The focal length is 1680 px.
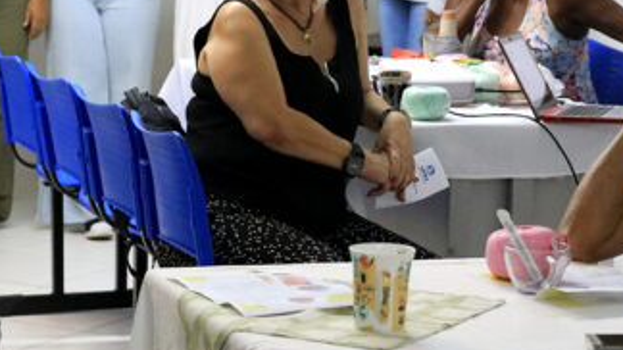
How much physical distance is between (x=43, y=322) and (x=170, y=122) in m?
1.76

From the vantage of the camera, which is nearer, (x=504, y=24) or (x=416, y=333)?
(x=416, y=333)

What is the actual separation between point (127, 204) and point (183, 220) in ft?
1.62

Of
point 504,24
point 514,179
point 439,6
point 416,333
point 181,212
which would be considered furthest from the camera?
point 439,6

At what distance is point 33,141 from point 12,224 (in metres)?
2.33

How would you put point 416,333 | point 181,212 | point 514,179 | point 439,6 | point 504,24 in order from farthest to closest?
1. point 439,6
2. point 504,24
3. point 514,179
4. point 181,212
5. point 416,333

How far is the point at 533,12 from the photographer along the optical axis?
500 cm

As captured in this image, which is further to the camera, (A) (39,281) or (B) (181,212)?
(A) (39,281)

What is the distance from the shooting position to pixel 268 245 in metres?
3.63

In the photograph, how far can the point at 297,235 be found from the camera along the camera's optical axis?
3.65 m

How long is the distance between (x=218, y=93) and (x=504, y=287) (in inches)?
56.2

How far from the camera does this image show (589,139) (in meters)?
4.13

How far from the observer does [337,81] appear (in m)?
3.94

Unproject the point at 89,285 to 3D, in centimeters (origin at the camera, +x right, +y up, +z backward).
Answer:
(-77, -38, -587)

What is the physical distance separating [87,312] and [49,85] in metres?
1.11

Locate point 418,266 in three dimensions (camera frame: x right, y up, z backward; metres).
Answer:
(0.17, -0.14, -2.62)

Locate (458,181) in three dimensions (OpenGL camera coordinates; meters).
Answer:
(0.38, -0.02, -4.36)

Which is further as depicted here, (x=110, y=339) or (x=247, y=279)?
(x=110, y=339)

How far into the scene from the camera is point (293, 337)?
85.3 inches

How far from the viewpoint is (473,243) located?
434 cm

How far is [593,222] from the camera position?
8.74ft

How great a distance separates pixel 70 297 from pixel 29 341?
1.37ft

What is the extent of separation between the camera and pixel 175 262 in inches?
149
